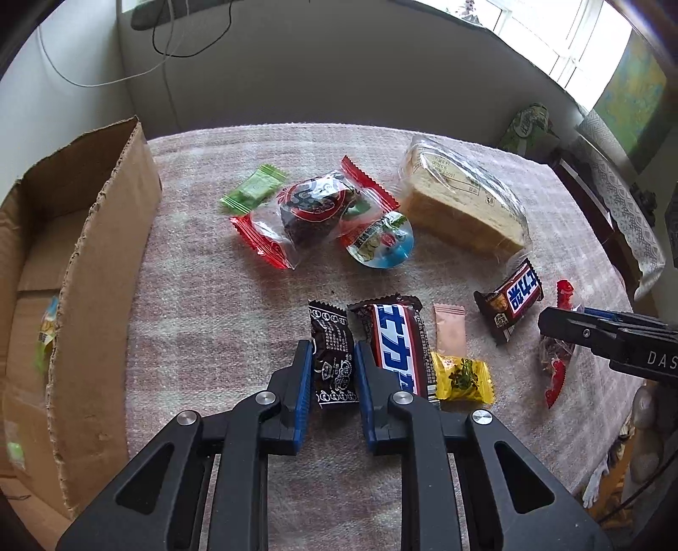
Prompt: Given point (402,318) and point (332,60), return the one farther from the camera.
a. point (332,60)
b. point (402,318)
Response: a. point (332,60)

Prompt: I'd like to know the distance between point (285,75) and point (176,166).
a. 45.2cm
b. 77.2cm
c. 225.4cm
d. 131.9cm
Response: a. 45.2cm

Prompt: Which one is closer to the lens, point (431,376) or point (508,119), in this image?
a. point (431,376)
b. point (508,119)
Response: a. point (431,376)

